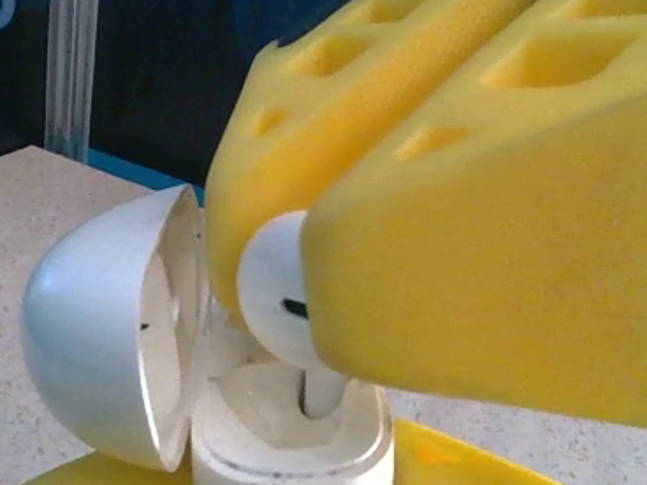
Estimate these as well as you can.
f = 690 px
farther one between point (639,81) and point (331,116):
point (331,116)
point (250,111) distance from lens:
78 mm
larger camera distance point (255,234) or point (71,69):
point (71,69)
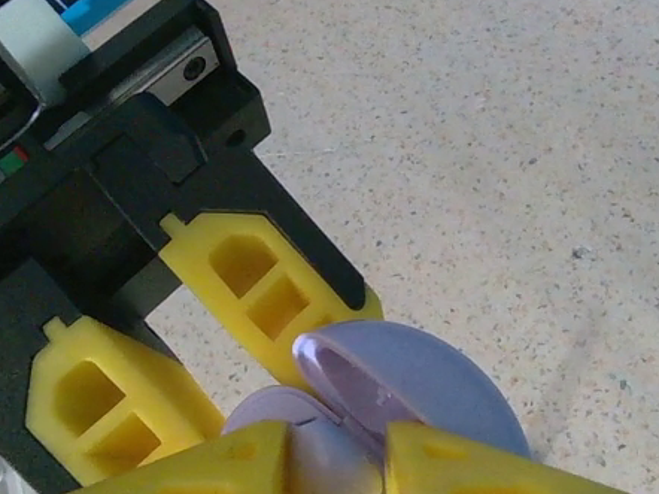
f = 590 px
farther one between point (448,333) and point (210,414):
point (448,333)
point (497,20) distance from lens:
399 mm
larger camera distance point (48,247) or point (597,288):
point (597,288)
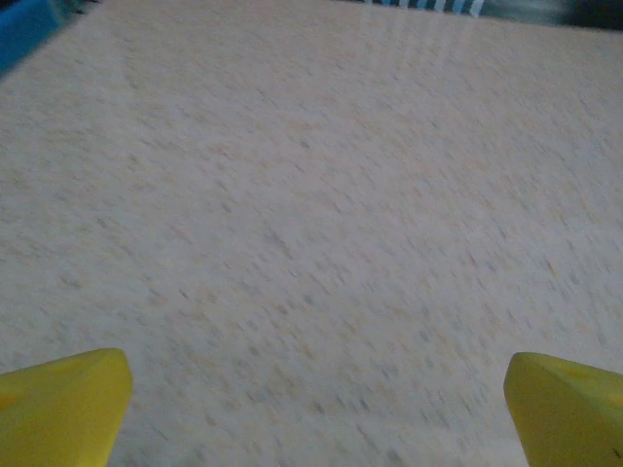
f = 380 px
farther one between point (560,146) and point (117,199):
point (560,146)
point (84,167) distance from lens:
220 mm
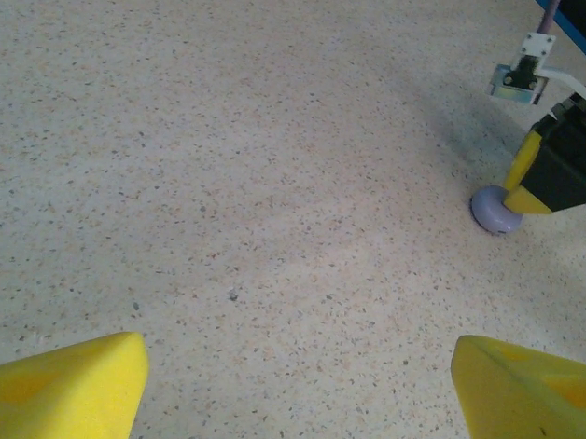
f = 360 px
farther one between point (532,250) and point (29,275):
point (532,250)
point (331,247) distance from lens:
297 mm
